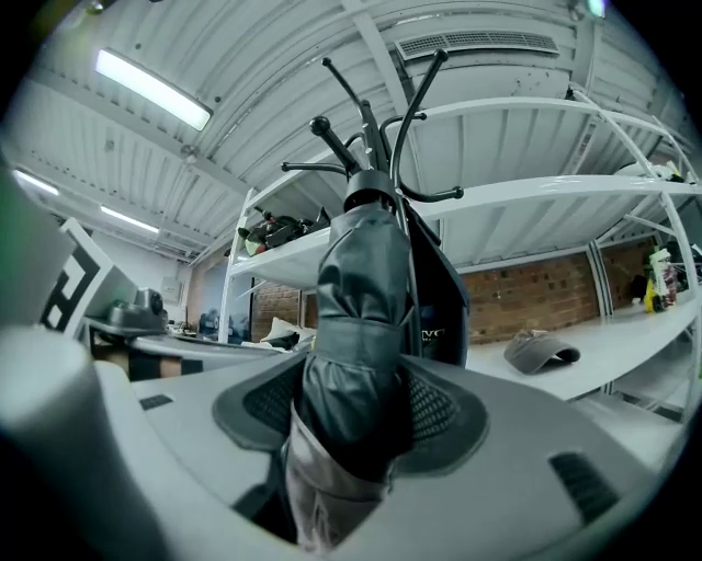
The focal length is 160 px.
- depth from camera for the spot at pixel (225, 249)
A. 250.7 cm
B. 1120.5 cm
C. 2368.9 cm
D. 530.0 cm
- A
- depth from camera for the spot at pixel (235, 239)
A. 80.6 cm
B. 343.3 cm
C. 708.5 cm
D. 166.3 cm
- A
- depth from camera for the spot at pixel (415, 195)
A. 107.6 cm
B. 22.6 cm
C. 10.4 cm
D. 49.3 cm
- B
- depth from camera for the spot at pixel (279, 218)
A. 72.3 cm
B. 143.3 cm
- A
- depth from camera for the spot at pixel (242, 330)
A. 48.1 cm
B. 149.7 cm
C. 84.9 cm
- C
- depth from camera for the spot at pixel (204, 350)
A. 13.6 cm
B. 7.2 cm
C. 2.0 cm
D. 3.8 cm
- B
